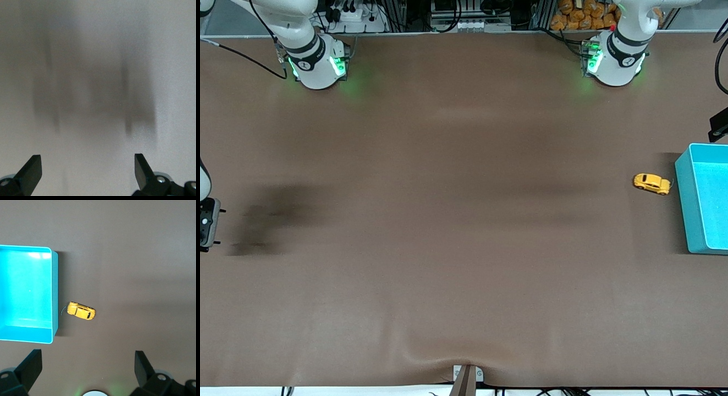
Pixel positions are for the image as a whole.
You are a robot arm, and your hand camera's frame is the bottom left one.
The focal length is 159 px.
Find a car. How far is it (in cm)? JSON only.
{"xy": [81, 310], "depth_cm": 58.5}
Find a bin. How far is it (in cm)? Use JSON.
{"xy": [15, 290], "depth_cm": 61.1}
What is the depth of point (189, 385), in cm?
9.6
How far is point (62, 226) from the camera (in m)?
0.552
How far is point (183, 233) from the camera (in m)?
0.544
